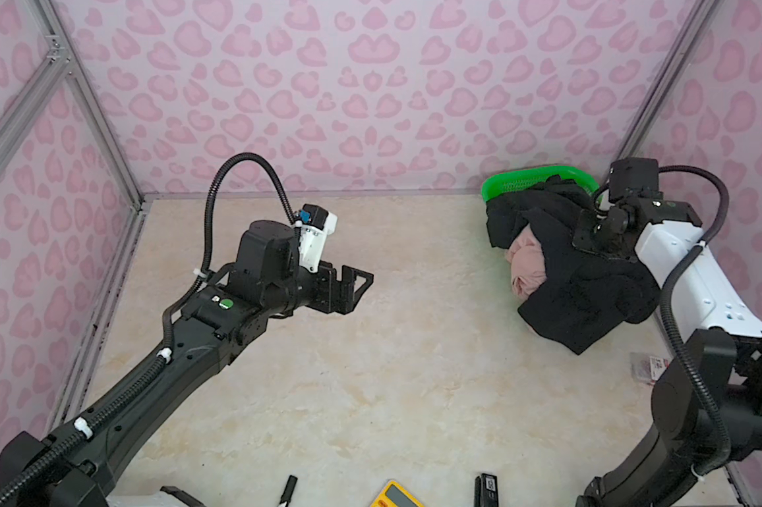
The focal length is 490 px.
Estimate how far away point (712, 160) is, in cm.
92.2
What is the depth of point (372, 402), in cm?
89.9
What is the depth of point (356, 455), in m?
0.841
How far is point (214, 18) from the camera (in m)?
0.932
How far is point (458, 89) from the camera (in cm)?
105.2
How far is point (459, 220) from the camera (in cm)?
118.4
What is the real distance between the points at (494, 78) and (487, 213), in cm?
28.2
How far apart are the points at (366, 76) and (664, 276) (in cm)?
67.6
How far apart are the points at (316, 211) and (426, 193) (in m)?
0.610
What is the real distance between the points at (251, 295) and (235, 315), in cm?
4.6
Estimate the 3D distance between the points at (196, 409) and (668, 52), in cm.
114.0
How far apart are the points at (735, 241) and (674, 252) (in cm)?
42.4
